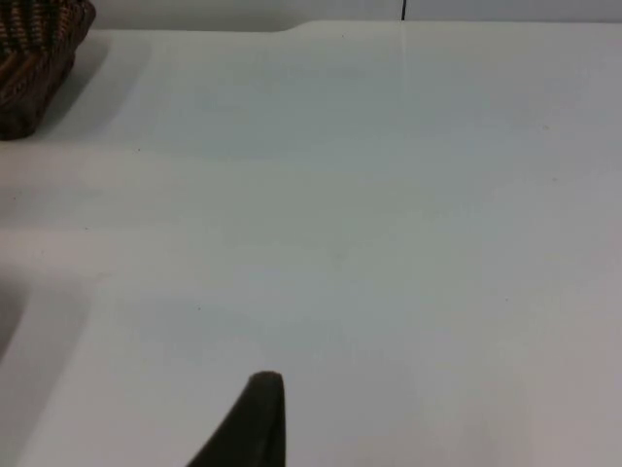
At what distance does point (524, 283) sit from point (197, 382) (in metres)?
0.262

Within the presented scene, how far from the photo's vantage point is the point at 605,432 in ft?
1.280

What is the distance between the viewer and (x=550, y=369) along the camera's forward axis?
42.1 cm

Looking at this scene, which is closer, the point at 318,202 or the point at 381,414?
the point at 381,414

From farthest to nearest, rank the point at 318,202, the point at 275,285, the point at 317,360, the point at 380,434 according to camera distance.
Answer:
1. the point at 318,202
2. the point at 275,285
3. the point at 317,360
4. the point at 380,434

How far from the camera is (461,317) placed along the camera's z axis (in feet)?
1.479

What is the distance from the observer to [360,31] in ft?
2.351

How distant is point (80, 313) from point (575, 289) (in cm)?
38.4

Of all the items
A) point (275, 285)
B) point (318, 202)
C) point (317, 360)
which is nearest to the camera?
point (317, 360)

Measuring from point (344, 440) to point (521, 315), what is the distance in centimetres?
16.8

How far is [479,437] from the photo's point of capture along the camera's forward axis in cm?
39.0

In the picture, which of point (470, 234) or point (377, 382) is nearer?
point (377, 382)

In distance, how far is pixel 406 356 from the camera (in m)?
0.430

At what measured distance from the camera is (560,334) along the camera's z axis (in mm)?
439

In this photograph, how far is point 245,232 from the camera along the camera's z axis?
51.1 centimetres

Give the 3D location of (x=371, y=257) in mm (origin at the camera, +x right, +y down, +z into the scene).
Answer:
(51, 6, 491)

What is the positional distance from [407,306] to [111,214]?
272 millimetres

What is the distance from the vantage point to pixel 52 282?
18.91 inches

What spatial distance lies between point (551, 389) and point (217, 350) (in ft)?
0.776

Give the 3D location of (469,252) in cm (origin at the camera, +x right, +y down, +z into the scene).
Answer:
(13.3, 0.2, 49.2)

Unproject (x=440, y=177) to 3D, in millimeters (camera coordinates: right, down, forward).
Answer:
(122, -68, 552)

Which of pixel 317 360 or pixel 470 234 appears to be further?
pixel 470 234

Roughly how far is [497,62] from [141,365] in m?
0.504
